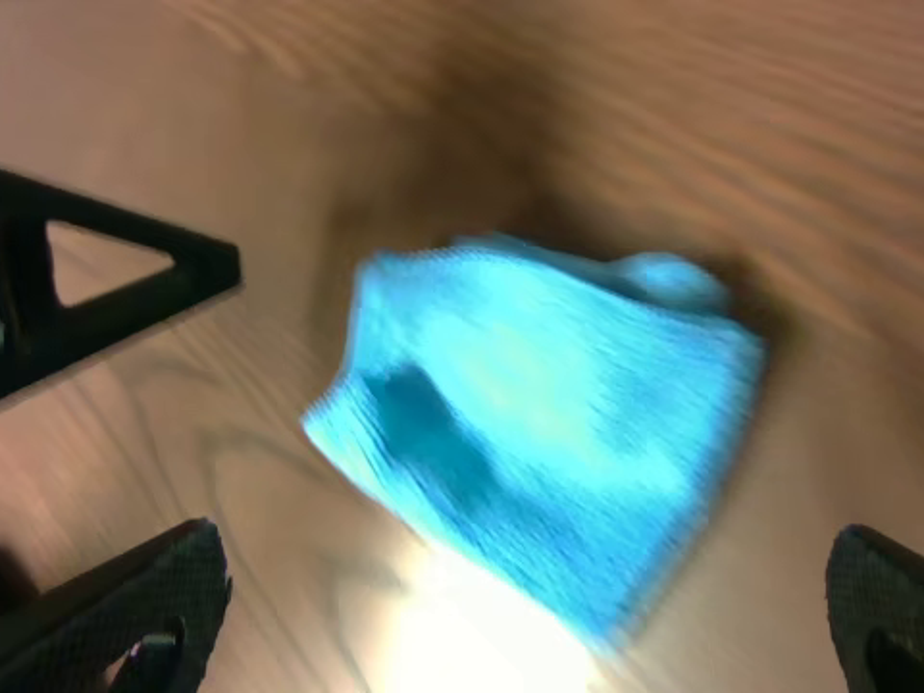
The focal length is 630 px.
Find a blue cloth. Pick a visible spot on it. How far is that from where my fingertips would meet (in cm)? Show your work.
Where the fingertips would meet: pixel (516, 573), depth ≈ 9.5 cm
Blue cloth: pixel (534, 407), depth ≈ 24.7 cm
Ahead = object depth - fingertip depth = 24.7 - 9.5 = 15.2 cm
Right of the fingertips ≈ 0.7 cm
Down from the fingertips ≈ -1.0 cm
Straight-line distance = sqrt(ahead^2 + right^2 + down^2) = sqrt(15.2^2 + 0.7^2 + (-1.0)^2) = 15.2 cm
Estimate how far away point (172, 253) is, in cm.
18.8
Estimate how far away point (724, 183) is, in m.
0.262
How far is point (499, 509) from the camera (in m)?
0.251
